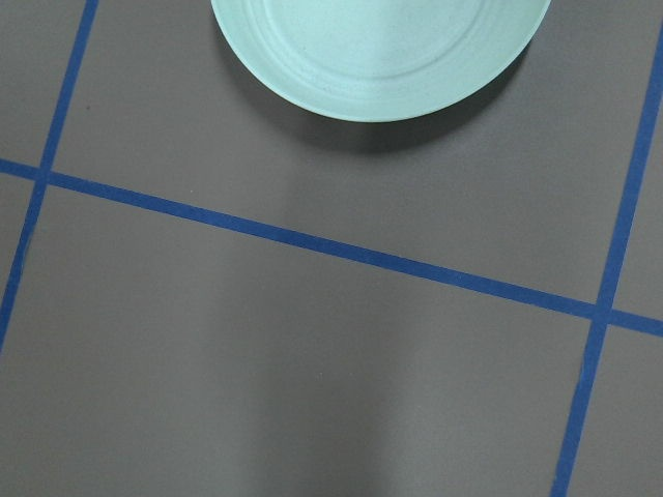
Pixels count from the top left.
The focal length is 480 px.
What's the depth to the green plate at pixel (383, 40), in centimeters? I'd estimate 33.0 cm.
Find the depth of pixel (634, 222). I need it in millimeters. Around 311 mm.
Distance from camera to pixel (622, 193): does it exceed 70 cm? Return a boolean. false
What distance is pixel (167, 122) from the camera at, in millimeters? Around 349 mm.
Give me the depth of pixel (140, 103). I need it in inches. Depth: 13.9 in.
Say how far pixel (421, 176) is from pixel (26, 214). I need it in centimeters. Straight line: 29.3 cm.
